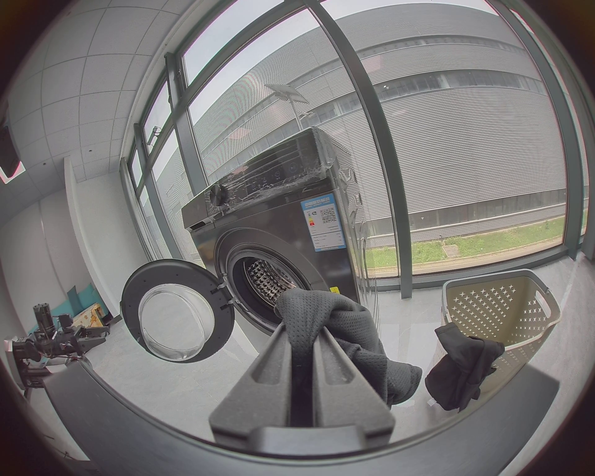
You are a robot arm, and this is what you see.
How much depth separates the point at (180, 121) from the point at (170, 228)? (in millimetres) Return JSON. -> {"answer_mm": 1000}
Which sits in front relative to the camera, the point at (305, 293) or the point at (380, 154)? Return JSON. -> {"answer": "point at (305, 293)"}
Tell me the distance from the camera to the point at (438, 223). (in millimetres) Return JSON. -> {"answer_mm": 690}
